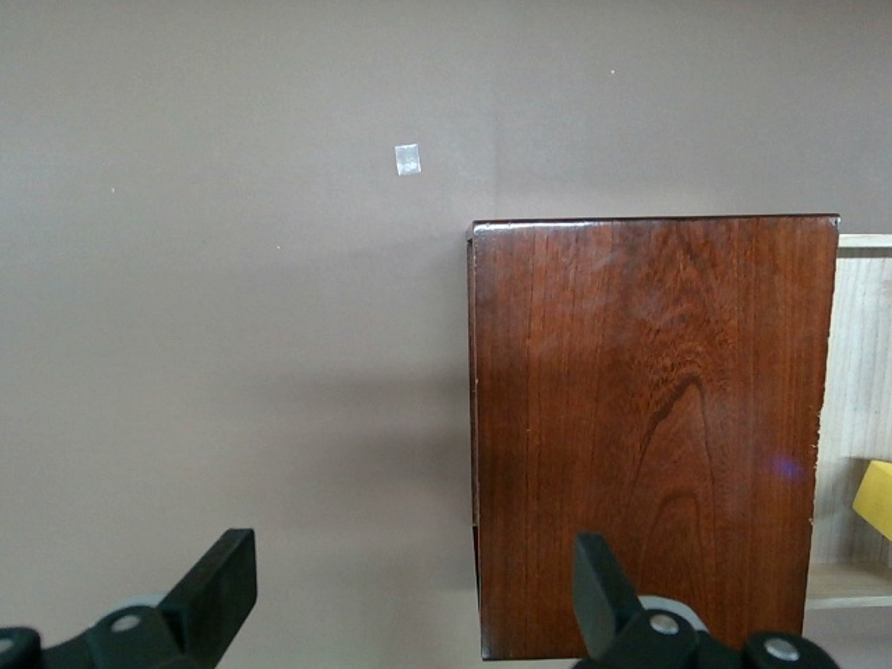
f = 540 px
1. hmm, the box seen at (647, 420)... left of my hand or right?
My answer: right.
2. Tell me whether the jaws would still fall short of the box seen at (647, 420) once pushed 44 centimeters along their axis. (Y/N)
N
